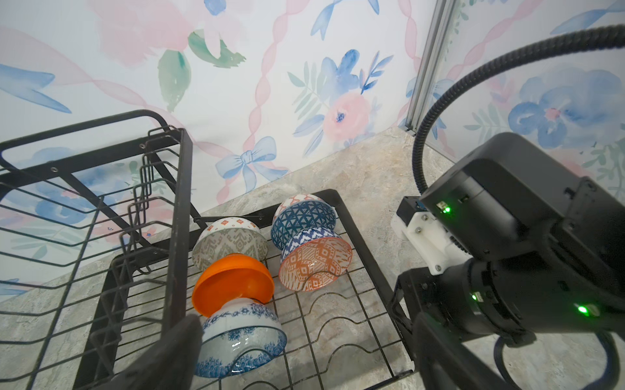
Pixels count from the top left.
1. Let me know the depth of the orange-red bowl near x=314, y=264. A rough figure will do.
~31 centimetres
2. the depth at the point near x=303, y=216? A rough figure will do.
~32 centimetres
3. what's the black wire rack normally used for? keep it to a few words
Drying and holding dishes.
4. Say the depth of the point near x=230, y=242. A rough figure will do.
~32 centimetres
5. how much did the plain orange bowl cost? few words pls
Can't tell from the photo.
6. Kindly provide the distance between the orange-red bowl near x=314, y=264 and the point near x=230, y=242. A rough figure will do.
~13 centimetres
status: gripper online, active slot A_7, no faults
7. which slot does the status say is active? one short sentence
The active slot is A_7.
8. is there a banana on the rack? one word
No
